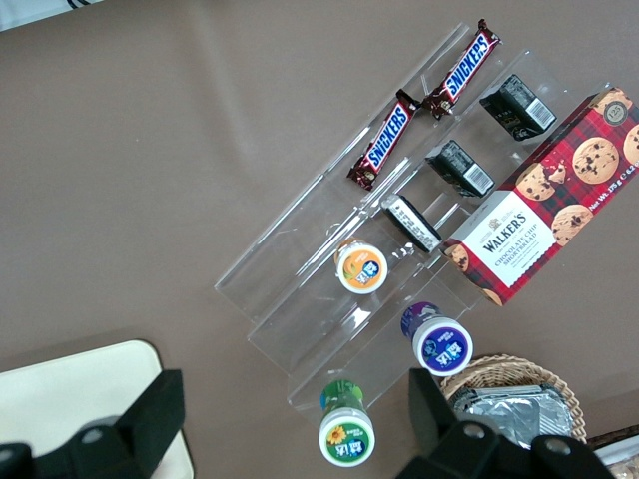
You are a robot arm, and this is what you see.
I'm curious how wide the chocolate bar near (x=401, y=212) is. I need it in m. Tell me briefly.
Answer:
0.028 metres, roughly.
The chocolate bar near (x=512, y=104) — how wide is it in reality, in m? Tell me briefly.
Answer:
Approximately 0.072 metres.
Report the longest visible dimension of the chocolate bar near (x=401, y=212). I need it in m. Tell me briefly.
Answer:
Roughly 0.078 metres.
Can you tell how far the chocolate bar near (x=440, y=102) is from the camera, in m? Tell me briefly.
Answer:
It's 0.499 metres away.
